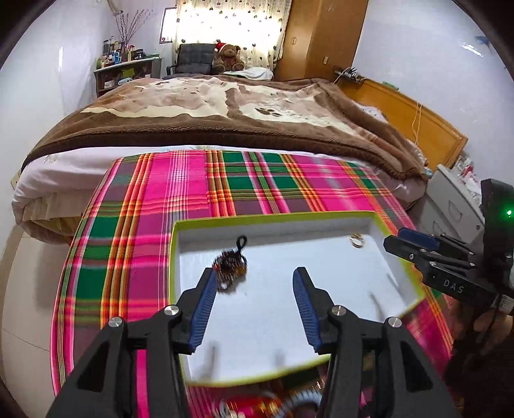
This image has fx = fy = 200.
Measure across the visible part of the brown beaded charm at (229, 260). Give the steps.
True span ≈ 3.0 cm
Edge pixels: (222, 252), (242, 275)
Span in pixels = √((242 - 222)² + (275 - 252)²) = 30 px
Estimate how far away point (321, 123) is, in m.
0.817
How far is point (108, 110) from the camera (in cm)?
48.8
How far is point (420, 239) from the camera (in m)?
0.173
